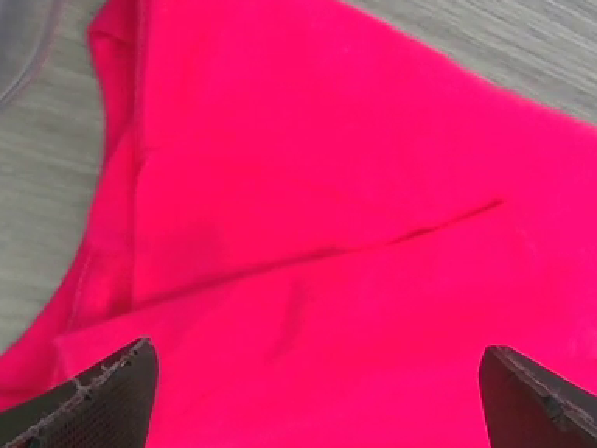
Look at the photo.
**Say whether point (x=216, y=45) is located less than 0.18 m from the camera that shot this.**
nope

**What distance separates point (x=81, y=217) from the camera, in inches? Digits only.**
9.0

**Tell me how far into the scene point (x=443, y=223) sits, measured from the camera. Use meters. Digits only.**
0.264

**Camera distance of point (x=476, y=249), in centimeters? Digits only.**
26.8

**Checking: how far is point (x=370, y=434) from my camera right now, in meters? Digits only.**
0.254

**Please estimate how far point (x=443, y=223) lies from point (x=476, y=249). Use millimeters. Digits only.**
20

